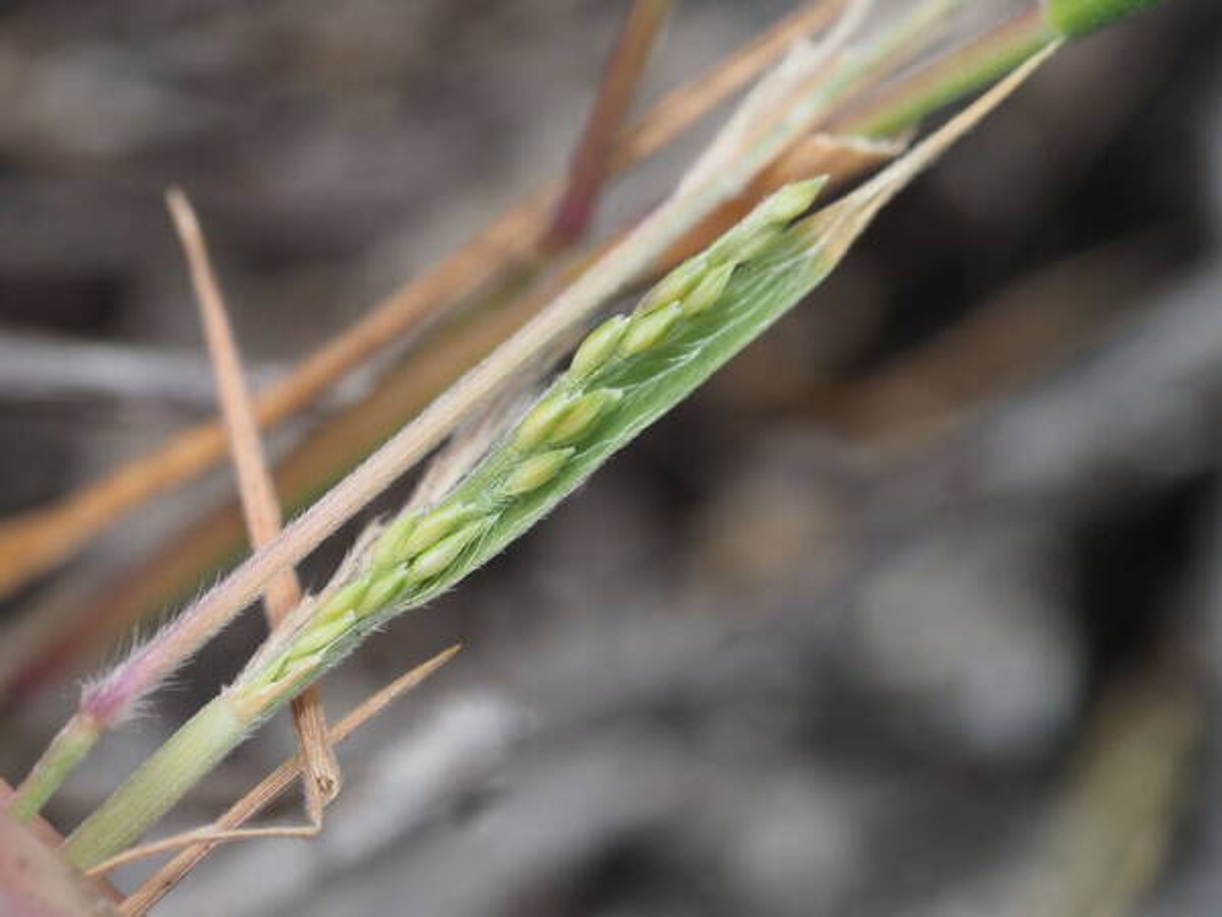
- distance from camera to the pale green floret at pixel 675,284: 2.4 in
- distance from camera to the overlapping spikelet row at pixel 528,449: 2.4 in
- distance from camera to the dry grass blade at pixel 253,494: 3.0 in
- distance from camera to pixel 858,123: 3.0 in
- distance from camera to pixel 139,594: 3.8 in
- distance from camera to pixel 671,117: 3.4 in
